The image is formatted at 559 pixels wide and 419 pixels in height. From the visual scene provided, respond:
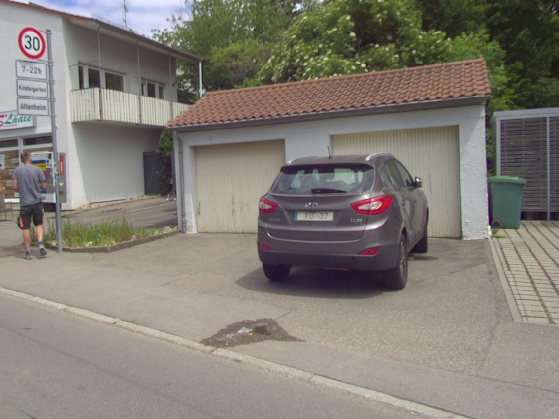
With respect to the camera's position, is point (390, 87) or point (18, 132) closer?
point (390, 87)

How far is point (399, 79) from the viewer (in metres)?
11.0

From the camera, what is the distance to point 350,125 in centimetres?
1001

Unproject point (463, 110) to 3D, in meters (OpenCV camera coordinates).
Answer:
(3.28, -1.75, 9.31)

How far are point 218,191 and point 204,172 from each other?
1.86 ft

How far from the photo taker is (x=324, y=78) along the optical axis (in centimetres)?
1374

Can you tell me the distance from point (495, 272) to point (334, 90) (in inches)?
222

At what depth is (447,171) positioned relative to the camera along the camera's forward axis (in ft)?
32.1

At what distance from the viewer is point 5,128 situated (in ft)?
63.8

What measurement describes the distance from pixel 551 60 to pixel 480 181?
12.7 meters

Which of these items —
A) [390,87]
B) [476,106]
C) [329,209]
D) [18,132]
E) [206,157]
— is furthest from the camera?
[18,132]

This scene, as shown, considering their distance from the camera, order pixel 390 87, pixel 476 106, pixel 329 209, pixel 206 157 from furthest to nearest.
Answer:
pixel 206 157 → pixel 390 87 → pixel 476 106 → pixel 329 209

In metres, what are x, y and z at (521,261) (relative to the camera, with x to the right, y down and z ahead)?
(3.36, 0.70, 7.50)

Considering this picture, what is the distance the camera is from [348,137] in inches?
407

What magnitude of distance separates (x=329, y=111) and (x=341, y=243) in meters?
4.80

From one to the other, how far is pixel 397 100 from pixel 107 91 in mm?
13083

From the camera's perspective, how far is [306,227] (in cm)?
589

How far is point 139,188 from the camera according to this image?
899 inches

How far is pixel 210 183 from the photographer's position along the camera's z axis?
11.5 m

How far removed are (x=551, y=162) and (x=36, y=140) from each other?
19352 mm

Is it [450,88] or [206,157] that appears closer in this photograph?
[450,88]

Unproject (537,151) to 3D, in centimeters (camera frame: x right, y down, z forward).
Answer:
(583, -130, 1209)
